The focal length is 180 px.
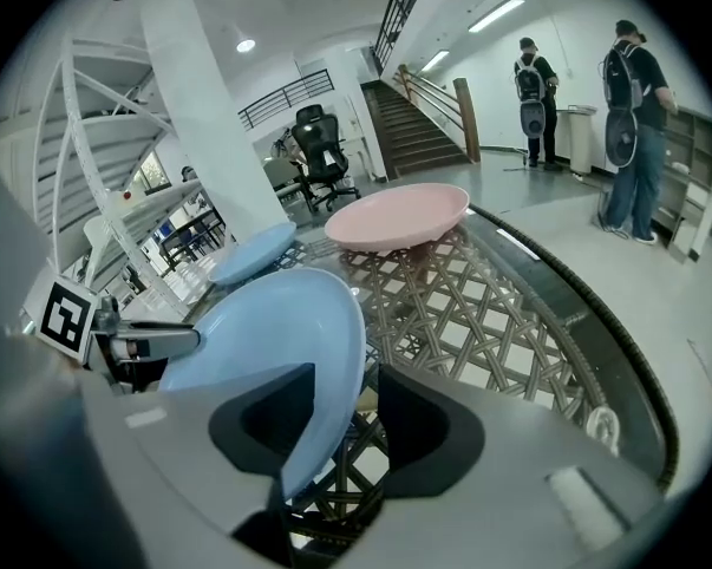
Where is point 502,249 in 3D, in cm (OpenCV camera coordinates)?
(18.5, -4.2, 18.6)

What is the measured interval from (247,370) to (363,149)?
3.154 metres

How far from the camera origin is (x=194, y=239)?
249.9cm

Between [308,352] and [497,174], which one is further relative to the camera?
[497,174]

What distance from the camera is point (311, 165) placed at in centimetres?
167.4

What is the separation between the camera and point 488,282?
0.543 ft

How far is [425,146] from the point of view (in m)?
2.307

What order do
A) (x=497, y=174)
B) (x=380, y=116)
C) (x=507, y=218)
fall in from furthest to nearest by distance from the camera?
1. (x=380, y=116)
2. (x=497, y=174)
3. (x=507, y=218)

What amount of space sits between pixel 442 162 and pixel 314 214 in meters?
2.064

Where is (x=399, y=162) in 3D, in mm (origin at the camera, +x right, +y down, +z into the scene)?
(684, -1865, 2349)

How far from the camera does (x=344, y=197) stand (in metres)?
2.235

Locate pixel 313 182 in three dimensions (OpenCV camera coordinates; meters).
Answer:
(-0.491, -1.187, 1.849)

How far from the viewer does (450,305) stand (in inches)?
6.51

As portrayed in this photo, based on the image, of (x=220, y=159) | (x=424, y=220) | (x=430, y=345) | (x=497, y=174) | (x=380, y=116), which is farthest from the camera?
(x=380, y=116)

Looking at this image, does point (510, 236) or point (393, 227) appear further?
point (393, 227)

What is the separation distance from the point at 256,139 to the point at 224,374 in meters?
6.887

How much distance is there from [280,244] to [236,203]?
0.594 meters

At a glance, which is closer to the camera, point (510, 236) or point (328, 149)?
point (510, 236)

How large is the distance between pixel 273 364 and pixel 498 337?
0.695ft

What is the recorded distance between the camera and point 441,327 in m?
0.153

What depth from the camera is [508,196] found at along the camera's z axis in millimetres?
1031

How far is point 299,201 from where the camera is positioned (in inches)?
131.03

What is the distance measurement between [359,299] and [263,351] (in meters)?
0.126
